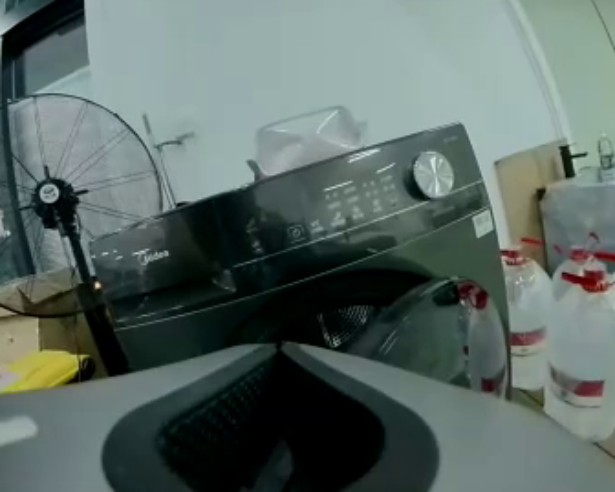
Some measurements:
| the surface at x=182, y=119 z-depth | 99 cm |
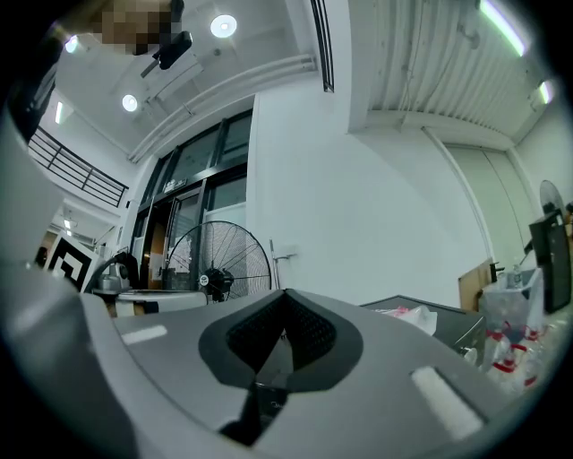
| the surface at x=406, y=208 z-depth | 90 cm |
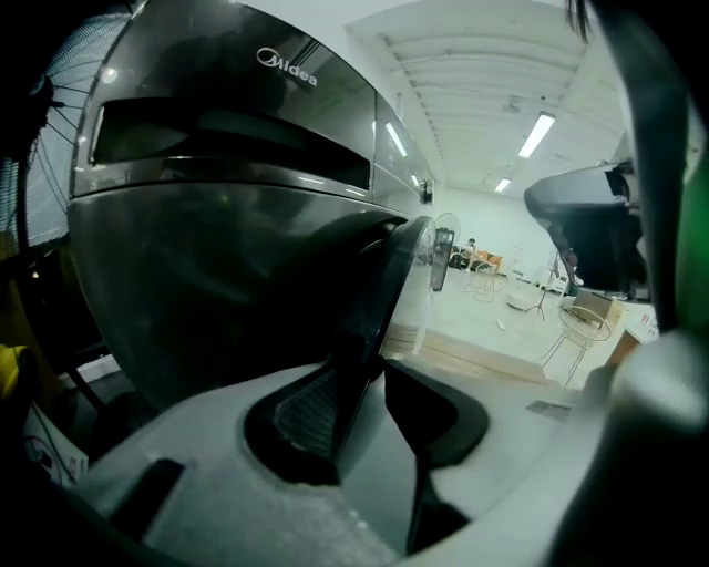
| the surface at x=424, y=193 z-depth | 34 cm |
